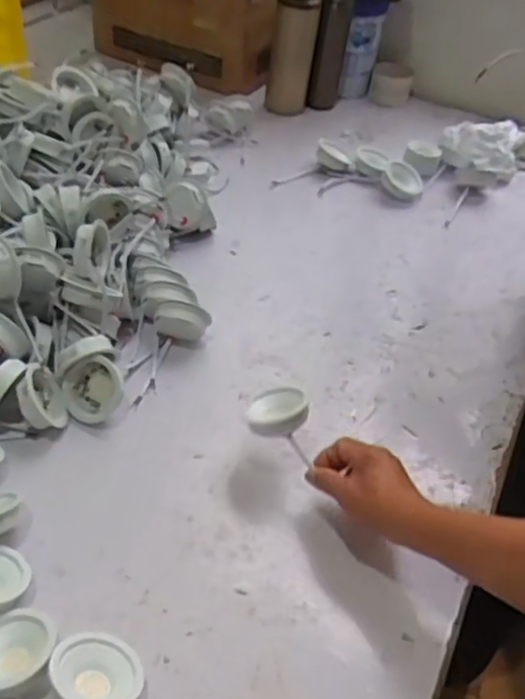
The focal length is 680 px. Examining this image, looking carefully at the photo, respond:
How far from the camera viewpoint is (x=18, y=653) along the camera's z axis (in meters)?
0.524

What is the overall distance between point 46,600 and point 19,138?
56.1 centimetres

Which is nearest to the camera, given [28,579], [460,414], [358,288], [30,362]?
[28,579]

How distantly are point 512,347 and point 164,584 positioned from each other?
0.540 m

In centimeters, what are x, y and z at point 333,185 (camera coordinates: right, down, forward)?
(11.6, -26.8, 114.1)

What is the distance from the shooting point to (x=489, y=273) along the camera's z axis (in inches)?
40.11

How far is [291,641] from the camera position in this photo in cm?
57.7

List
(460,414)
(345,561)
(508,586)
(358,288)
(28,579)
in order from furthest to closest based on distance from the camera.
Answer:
1. (358,288)
2. (460,414)
3. (345,561)
4. (28,579)
5. (508,586)

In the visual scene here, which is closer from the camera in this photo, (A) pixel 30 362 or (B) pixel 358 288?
(A) pixel 30 362

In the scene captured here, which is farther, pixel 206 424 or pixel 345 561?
pixel 206 424

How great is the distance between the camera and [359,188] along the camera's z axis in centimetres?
115.2

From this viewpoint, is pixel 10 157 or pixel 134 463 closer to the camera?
pixel 134 463

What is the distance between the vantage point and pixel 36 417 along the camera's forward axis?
2.216 ft

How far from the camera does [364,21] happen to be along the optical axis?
1.312m

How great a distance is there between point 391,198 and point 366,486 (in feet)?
2.170

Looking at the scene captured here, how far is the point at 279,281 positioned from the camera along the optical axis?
945 millimetres

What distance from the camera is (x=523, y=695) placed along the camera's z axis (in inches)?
50.44

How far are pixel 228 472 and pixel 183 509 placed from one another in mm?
63

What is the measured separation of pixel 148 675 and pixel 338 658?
6.26 inches

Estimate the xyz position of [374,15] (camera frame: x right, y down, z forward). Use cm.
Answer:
(20.7, -62.3, 131.1)

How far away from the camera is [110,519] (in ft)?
2.101

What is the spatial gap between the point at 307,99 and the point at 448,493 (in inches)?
40.96

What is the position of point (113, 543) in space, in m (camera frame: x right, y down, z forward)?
(-0.139, 0.181, 0.622)
